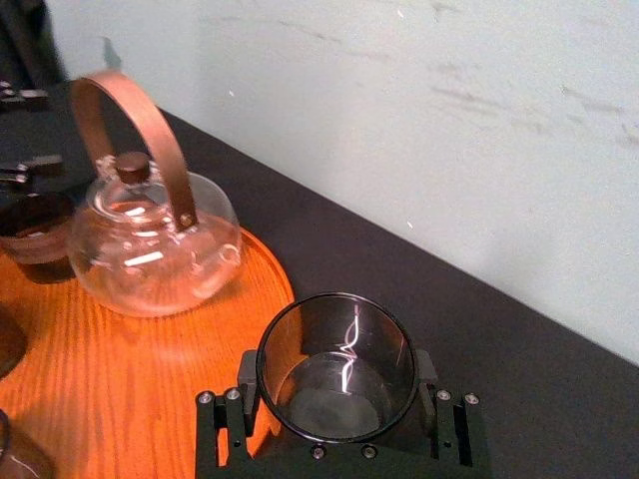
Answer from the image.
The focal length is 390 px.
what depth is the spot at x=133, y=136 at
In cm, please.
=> Approx. 59.5 cm
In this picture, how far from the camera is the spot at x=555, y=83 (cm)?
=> Approx. 26.6 cm
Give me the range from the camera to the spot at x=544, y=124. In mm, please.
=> Approx. 284 mm
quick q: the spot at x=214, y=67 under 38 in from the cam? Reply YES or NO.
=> YES
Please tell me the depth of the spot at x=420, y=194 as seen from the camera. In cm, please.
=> Approx. 38.9 cm
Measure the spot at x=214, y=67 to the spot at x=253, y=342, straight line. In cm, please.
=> Approx. 37.4 cm
